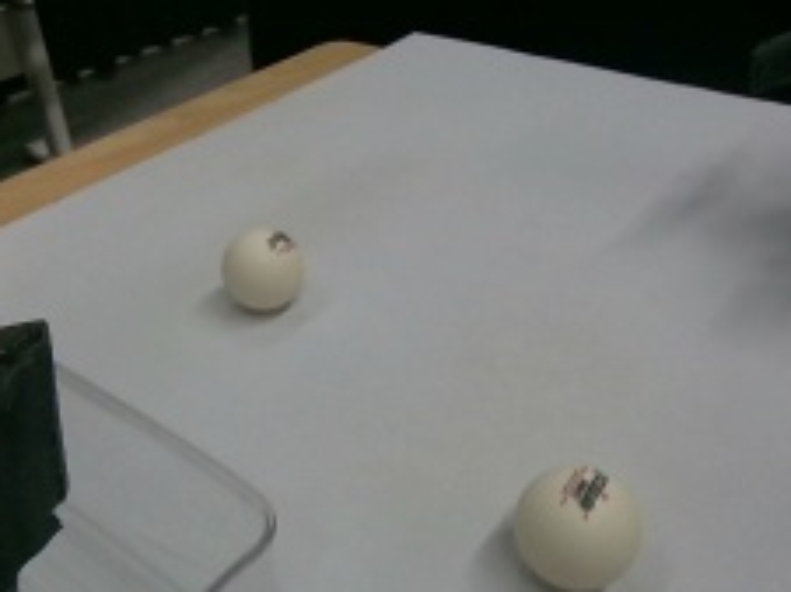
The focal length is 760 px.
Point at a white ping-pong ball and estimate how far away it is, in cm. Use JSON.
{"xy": [579, 520], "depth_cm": 22.9}
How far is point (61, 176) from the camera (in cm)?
54.6
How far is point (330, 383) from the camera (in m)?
0.334
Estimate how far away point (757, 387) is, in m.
0.325
